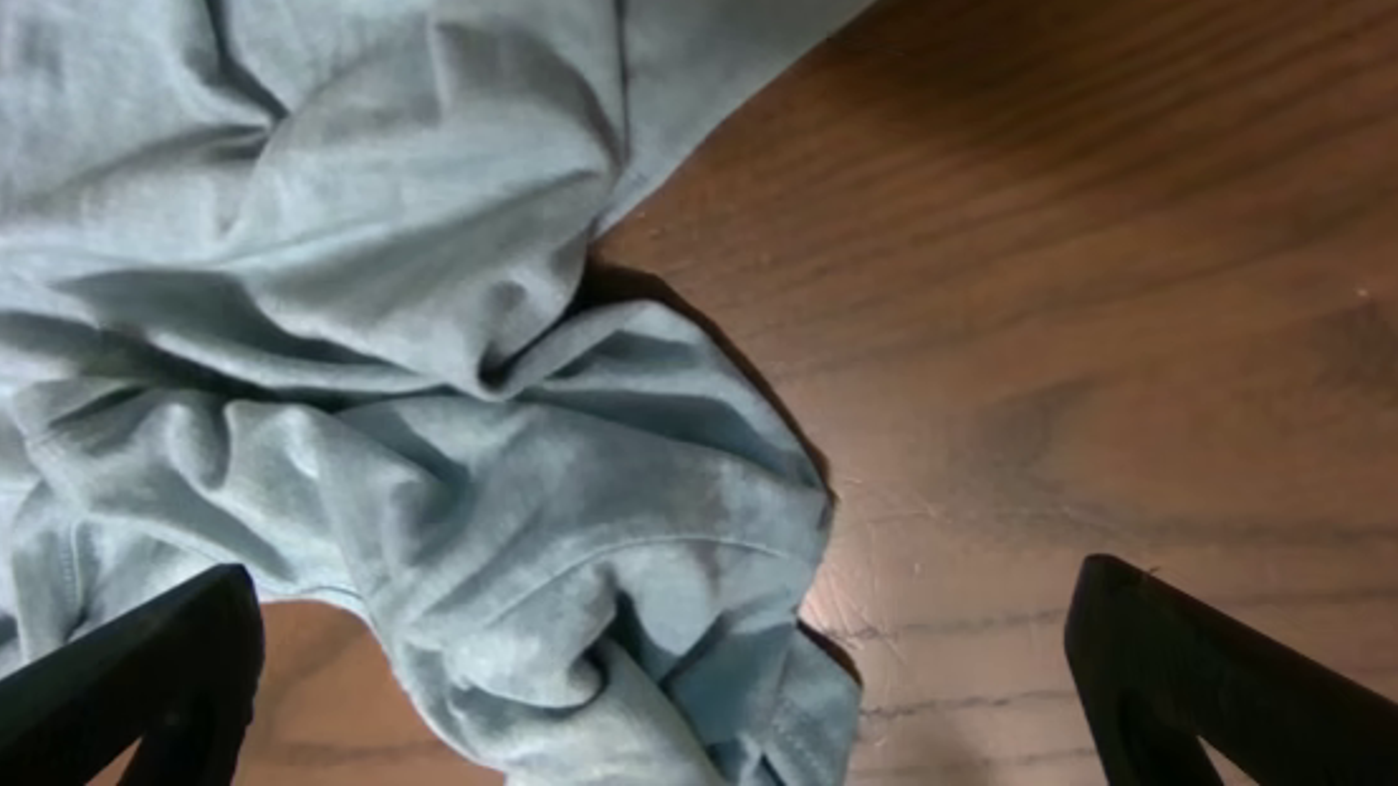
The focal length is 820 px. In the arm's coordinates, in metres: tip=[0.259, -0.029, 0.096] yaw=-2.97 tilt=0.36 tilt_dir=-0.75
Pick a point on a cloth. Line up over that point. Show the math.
Cloth: pixel (274, 107)
Where the gripper would land: (758, 410)
Error right in the picture ≈ -0.128 m
Error up in the picture ≈ 0.074 m
Picture right, in the arm's axes = (cos(yaw), sin(yaw)) = (cos(-2.97), sin(-2.97)) = (-0.985, -0.171)
Picture up, in the arm's axes = (-sin(yaw), cos(yaw)) = (0.171, -0.985)
Move = error right · picture right + error up · picture up = -0.128 · (-0.985, -0.171) + 0.074 · (0.171, -0.985) = (0.139, -0.051) m
New position = tip + move = (0.259, -0.029) + (0.139, -0.051) = (0.398, -0.080) m
Length of the move = √(0.139² + (-0.051)²) = 0.148 m
Already lined up (within 0.02 m)? 0.148 ≥ 0.02, so no
